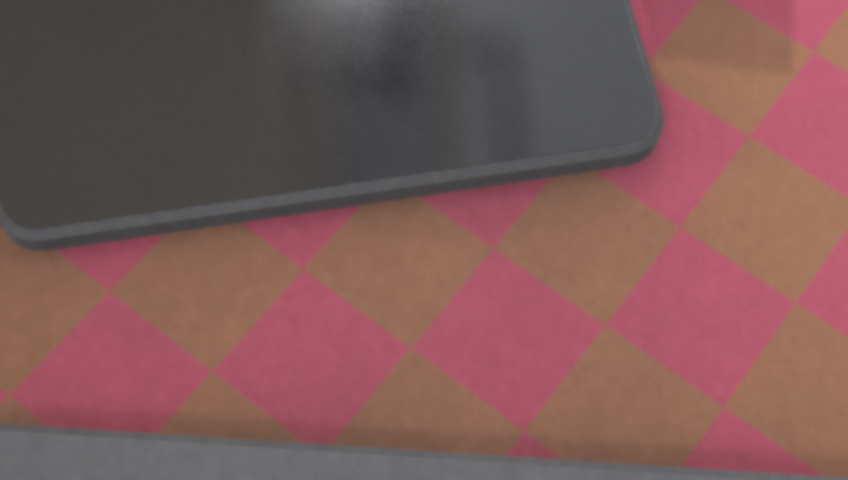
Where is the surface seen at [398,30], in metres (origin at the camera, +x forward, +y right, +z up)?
(0.275, -0.006, 0.047)

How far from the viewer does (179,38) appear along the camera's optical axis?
273 millimetres

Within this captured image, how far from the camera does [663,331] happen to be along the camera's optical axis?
253 millimetres

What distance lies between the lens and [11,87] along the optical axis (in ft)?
0.877

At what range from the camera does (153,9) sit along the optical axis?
0.277 meters

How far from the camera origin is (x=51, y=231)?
0.831 feet

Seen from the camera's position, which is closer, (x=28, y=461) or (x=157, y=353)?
(x=28, y=461)

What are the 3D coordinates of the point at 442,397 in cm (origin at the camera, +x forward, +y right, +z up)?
(24.7, 0.4, -3.1)

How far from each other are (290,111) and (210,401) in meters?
0.064

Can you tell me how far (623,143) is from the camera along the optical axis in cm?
26.3

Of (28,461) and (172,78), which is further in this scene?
(172,78)

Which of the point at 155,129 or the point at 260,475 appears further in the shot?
the point at 155,129

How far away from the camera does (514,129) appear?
0.867 ft

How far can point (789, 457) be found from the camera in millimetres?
242

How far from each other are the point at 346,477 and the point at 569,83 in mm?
100

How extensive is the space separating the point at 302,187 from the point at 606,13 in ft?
0.262

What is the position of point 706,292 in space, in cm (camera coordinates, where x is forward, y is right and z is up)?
(25.7, 5.9, -1.1)

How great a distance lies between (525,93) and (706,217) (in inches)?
1.85

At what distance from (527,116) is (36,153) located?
0.104 metres

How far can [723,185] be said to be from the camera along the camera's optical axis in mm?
268
